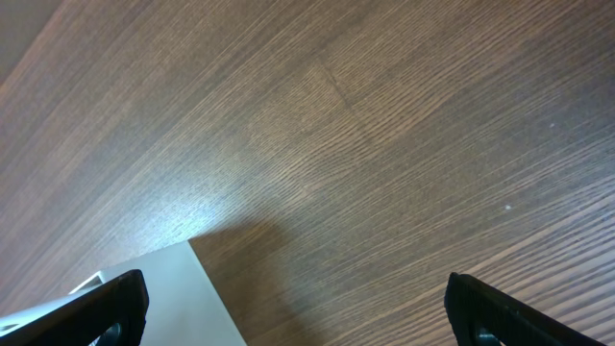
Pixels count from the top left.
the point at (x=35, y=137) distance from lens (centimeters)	41.4
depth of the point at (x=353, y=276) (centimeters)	28.0
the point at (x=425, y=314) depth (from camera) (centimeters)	26.1
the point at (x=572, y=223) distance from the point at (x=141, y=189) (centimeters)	40.5
